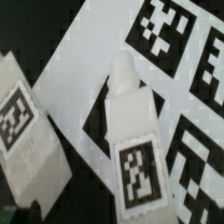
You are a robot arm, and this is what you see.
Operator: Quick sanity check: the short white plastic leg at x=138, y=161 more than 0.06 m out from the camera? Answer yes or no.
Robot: Yes.
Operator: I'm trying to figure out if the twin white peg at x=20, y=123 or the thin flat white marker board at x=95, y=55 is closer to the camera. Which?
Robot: Checking the twin white peg at x=20, y=123 against the thin flat white marker board at x=95, y=55, the one with less depth is the twin white peg.
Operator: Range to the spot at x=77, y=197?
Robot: The camera sees the spot at x=77, y=197 at a depth of 0.138 m.
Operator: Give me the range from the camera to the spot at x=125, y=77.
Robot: Measured from the camera, the spot at x=125, y=77 is 0.134 m away.
